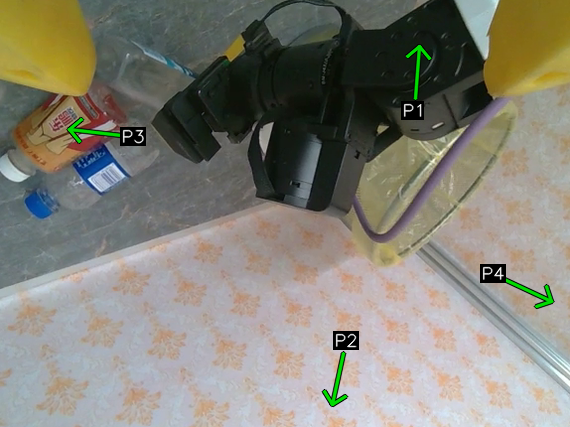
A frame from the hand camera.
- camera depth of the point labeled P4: 0.702m
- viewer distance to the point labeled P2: 0.572m
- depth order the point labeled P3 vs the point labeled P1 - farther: the point labeled P3
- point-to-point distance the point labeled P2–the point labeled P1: 0.519m
